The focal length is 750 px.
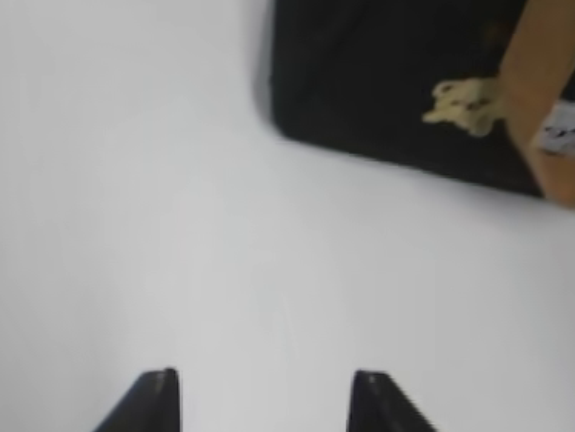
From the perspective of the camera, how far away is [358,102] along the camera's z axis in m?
0.300

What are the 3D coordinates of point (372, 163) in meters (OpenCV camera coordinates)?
(0.036, -0.022, 0.320)

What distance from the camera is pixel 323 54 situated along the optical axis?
28.4 cm

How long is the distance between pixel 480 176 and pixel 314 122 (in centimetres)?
7.8

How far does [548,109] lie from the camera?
0.281 meters

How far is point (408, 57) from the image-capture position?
0.279 meters

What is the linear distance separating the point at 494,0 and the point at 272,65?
96 millimetres

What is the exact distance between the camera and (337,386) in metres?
0.287

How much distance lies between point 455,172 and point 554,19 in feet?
0.305

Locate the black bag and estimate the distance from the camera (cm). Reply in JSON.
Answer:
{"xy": [403, 17], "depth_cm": 26.5}

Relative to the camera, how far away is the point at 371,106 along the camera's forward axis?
302 millimetres

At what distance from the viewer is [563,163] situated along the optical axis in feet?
1.010

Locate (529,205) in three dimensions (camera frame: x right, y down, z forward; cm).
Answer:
(10.7, -0.5, 33.9)

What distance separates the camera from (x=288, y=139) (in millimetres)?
320
